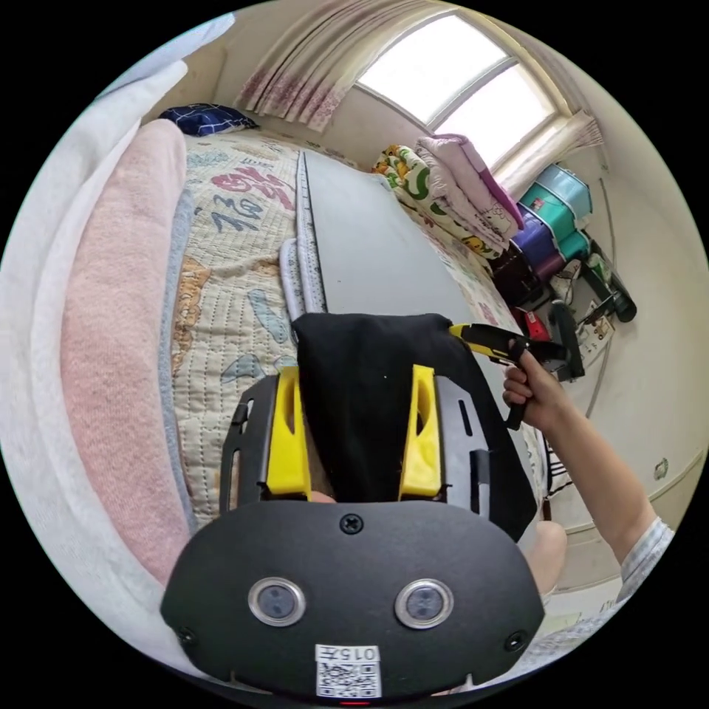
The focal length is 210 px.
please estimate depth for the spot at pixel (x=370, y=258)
The camera is 0.381 metres from the spot at pixel (x=370, y=258).
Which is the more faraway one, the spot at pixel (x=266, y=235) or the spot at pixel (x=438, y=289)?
Looks like the spot at pixel (x=438, y=289).
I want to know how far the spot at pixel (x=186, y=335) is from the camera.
About 0.171 metres.
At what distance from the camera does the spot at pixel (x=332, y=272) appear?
Estimated at 0.294 metres.
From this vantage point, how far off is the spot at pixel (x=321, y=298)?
The depth is 0.264 metres.
